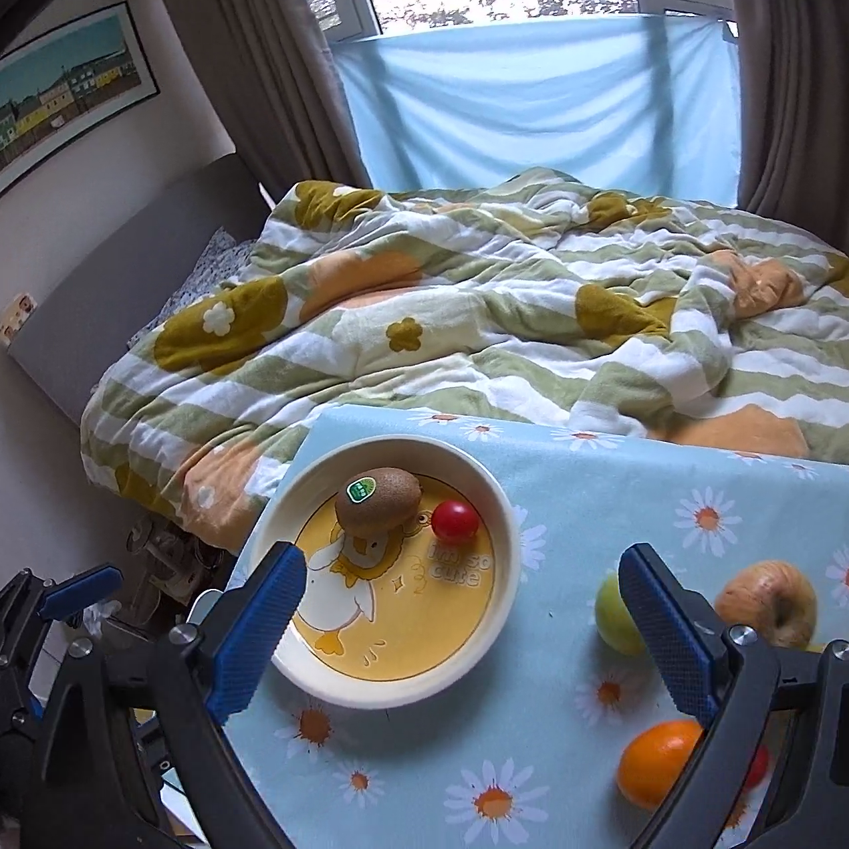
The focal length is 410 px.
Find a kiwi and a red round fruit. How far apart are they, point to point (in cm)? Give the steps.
Kiwi: at (378, 500), depth ~ 27.9 cm
Red round fruit: at (456, 521), depth ~ 26.8 cm
Offset across the image ~ 5.6 cm
Depth offset = 27.9 - 26.8 = 1.1 cm
Distance = sqrt(offset across the image**2 + depth offset**2) = sqrt(5.6**2 + 1.1**2) = 5.7 cm
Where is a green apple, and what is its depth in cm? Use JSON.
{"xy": [616, 627], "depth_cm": 19.8}
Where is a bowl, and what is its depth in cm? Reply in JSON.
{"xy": [396, 615], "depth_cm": 26.1}
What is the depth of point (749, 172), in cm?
82.1
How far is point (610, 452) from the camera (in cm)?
31.1
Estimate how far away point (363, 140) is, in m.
1.209
